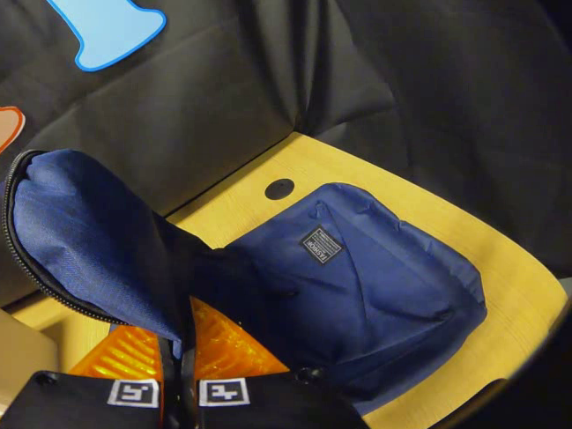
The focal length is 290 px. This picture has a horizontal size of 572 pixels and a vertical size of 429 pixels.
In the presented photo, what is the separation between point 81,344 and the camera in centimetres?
35.2

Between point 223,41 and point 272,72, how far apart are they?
4.47 inches

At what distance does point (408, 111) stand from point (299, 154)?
277mm

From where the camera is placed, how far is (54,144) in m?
0.27

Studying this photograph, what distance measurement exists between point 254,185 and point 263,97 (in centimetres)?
18.1

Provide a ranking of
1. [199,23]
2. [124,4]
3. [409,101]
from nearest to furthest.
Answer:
[124,4]
[199,23]
[409,101]

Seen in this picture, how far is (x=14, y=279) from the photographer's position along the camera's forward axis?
33.7 cm

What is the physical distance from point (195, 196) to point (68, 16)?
417 millimetres

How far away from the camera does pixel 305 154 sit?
0.52 metres

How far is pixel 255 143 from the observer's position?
0.51 meters

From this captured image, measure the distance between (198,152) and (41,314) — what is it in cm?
52.7

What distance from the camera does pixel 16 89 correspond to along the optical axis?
7.83 inches

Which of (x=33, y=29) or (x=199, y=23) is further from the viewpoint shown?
(x=199, y=23)

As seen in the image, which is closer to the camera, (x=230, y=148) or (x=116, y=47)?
(x=116, y=47)

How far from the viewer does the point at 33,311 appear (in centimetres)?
40.6

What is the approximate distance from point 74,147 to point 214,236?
266 mm

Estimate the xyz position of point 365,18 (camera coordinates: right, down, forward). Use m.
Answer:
(0.198, -0.394, 0.400)

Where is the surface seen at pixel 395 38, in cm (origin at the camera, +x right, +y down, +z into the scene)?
(24.9, -34.6, 40.9)

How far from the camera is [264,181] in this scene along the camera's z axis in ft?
1.64

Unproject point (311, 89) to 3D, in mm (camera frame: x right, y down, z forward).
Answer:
(69, -275, 516)

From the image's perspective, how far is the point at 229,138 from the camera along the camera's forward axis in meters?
0.46

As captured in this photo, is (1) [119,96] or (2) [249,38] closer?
(1) [119,96]

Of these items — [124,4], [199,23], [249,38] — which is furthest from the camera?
[249,38]
